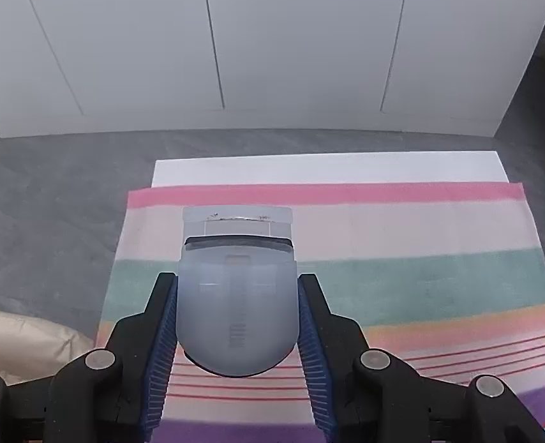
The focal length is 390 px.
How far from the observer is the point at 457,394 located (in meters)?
0.074

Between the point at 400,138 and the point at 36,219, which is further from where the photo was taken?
the point at 400,138

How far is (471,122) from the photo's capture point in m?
1.110

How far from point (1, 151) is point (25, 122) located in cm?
15.7

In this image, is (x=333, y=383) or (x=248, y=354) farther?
(x=248, y=354)

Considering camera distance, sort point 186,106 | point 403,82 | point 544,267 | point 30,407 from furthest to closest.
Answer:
1. point 186,106
2. point 403,82
3. point 544,267
4. point 30,407

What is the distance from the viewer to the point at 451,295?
442mm

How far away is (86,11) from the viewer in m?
0.790

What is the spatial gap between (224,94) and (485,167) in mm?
742

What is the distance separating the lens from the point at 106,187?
3.505 ft

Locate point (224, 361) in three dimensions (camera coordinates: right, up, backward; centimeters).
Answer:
(-1.3, -4.1, -10.9)

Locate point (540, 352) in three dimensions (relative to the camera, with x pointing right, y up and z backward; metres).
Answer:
(0.345, -0.173, -0.395)

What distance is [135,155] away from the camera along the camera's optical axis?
1.128 metres

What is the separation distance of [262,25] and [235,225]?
34.12 inches

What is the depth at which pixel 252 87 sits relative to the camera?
3.366 feet

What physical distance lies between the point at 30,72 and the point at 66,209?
43.3 cm

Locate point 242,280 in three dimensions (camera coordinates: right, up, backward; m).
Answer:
(-0.009, -0.017, -0.113)

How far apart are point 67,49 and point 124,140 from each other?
0.356 m

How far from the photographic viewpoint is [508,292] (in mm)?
440

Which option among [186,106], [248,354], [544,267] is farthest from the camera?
[186,106]

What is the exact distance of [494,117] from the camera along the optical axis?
1.085 metres

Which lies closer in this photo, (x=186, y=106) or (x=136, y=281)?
(x=136, y=281)

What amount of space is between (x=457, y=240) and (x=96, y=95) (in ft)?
3.388
